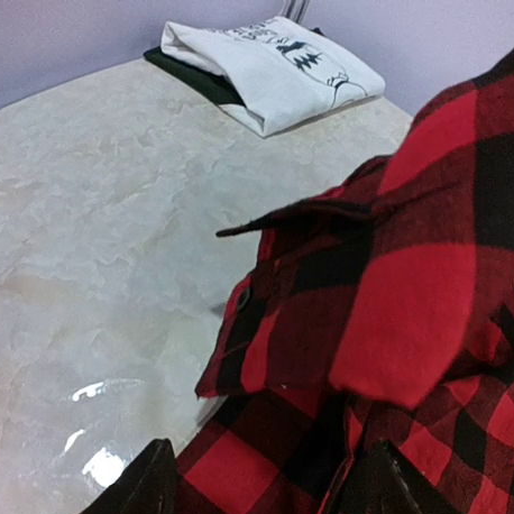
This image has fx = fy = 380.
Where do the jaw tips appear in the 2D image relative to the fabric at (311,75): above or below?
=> below
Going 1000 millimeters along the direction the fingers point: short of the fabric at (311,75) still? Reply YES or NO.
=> NO
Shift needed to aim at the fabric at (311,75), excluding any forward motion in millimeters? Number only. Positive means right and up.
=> [+50, +117]
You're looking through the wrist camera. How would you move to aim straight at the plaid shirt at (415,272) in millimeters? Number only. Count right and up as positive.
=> [+35, +48]
